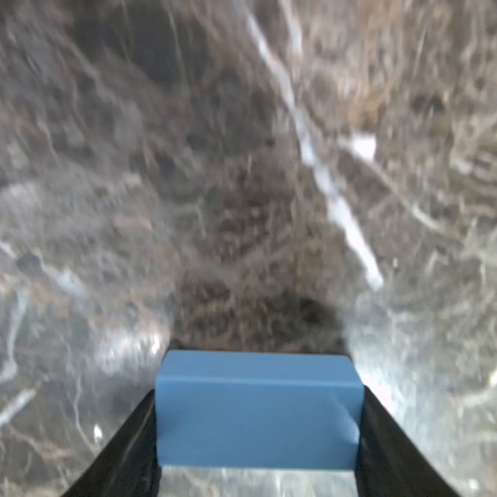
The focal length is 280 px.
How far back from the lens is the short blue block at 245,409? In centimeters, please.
8.1

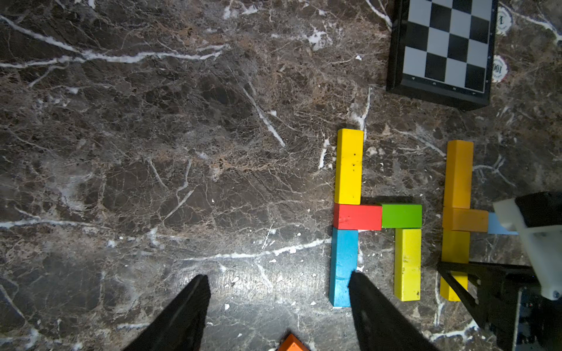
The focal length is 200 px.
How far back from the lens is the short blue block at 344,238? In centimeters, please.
24.6

